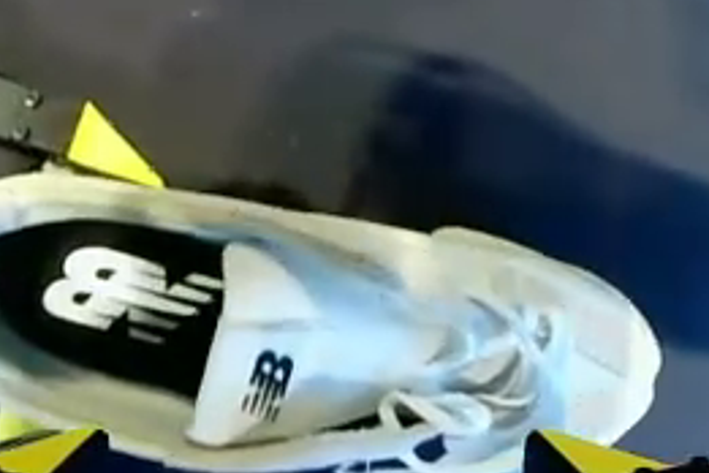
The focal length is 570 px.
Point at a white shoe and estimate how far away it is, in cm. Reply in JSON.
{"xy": [237, 335], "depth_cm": 13.0}
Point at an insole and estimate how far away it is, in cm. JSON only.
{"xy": [115, 300], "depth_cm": 18.4}
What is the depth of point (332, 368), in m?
0.144
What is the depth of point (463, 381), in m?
0.166
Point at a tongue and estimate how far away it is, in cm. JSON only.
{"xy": [316, 341], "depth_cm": 14.0}
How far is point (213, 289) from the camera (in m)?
0.189
